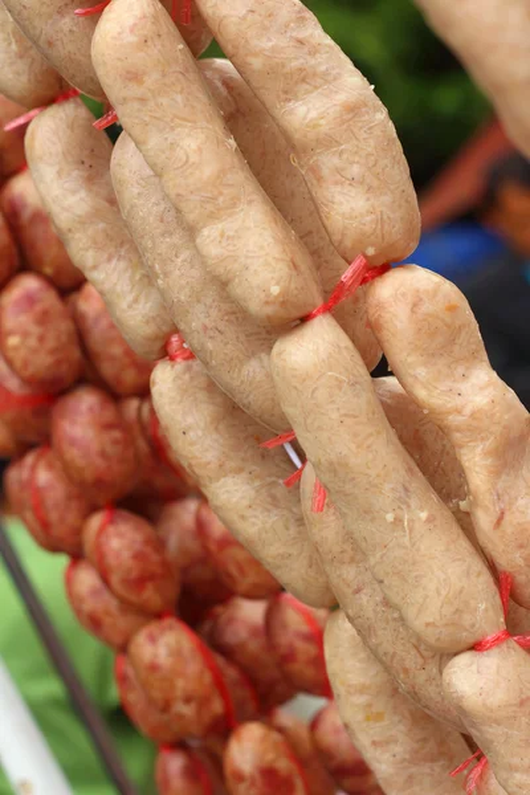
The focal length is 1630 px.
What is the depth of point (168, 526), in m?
0.801
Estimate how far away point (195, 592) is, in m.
0.815
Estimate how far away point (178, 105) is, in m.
0.548
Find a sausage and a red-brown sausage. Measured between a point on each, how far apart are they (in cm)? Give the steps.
Sausage: pixel (380, 492), depth ≈ 54.5 cm
Red-brown sausage: pixel (183, 677), depth ≈ 74.1 cm
Offset in the image plane ≈ 12.2 cm
Depth offset = 74.1 - 54.5 = 19.6 cm
Total distance = √(offset in the image plane² + depth offset²) = √(12.2² + 19.6²) = 23.1 cm
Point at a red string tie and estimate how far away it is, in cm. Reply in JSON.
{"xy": [349, 285], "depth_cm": 54.6}
